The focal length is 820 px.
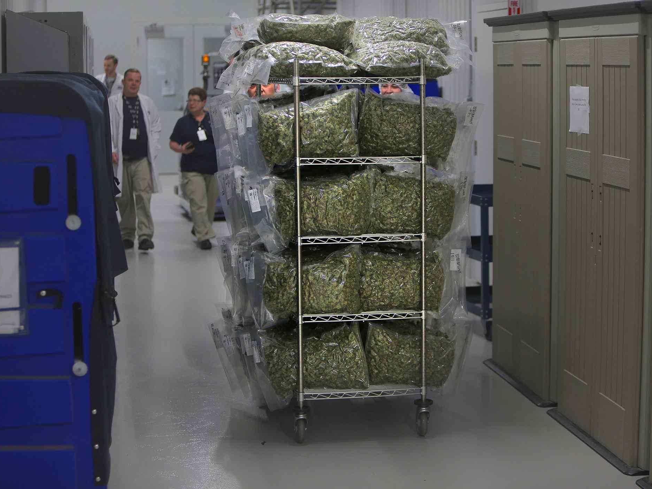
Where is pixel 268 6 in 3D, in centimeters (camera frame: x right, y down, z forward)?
(-80, -329, 1131)

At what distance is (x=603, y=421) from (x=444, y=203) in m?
1.21

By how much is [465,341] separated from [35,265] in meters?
2.20

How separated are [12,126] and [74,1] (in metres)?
13.3

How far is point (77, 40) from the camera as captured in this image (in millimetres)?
5119

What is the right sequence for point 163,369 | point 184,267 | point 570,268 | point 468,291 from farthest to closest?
point 184,267 > point 468,291 > point 163,369 > point 570,268

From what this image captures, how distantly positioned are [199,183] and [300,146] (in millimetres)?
5455

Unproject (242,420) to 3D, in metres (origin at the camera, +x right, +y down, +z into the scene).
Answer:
(-0.42, 0.88, 4.09)

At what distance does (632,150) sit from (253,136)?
1619 mm

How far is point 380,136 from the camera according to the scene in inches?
148

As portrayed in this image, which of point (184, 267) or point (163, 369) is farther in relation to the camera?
point (184, 267)

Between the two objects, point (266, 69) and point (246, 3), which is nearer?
point (266, 69)

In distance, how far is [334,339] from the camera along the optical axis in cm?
381

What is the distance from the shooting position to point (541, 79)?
13.4 ft

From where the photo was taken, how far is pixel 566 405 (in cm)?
399

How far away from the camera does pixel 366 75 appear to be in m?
3.78

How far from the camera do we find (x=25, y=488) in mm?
2706

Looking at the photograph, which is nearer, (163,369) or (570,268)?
(570,268)

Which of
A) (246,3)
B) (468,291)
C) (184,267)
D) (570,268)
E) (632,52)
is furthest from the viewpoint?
(246,3)

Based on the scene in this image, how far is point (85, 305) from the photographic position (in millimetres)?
2639

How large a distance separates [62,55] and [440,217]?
2586 millimetres

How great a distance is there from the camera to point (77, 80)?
3159mm

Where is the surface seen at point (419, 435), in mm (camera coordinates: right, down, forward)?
(443, 905, 3885)
